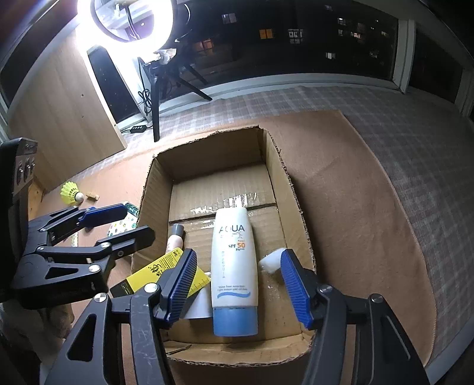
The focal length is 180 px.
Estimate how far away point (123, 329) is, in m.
0.182
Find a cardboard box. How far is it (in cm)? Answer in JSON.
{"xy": [231, 167], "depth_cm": 28.1}
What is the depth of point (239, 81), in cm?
44.4
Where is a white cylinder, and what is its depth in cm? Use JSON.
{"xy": [234, 282], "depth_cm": 16.3}
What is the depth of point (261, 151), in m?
0.263
